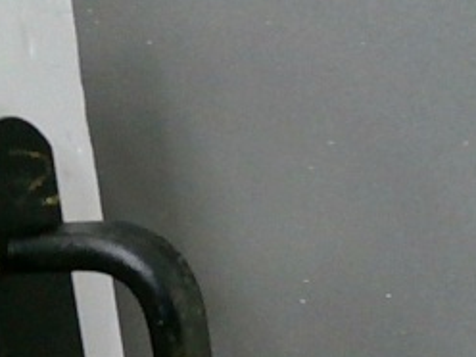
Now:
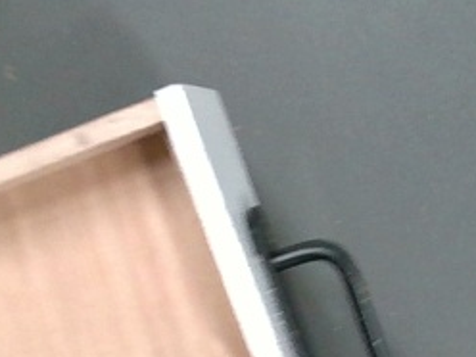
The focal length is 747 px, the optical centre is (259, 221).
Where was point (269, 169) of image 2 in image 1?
[236, 42]
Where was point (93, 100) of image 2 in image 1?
out of view
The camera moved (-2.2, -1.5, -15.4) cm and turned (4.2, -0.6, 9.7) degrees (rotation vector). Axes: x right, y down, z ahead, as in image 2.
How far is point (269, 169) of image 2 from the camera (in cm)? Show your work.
Match in image 1: (236, 42)
Lens distortion: small
Corrected for the turn = (236, 42) rotated by (-4.2, 0.6, -9.7) degrees = (219, 104)
Parallax in y = 104 − 169 = -65 px
Pixels from centre = 104 − 221 = -117 px
Depth = (focal length × move down − pixels from centre × move ahead) / parallax = (747 × (-1.5) − (-117) × (-15.4)) / (-65) = (-1120.5 − 1801.8) / (-65) = -2922.3 / (-65) = 45.0 cm
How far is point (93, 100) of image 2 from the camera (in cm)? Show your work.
Match in image 1: out of view, so can't triangulate
Depth ≈ 45.9 cm
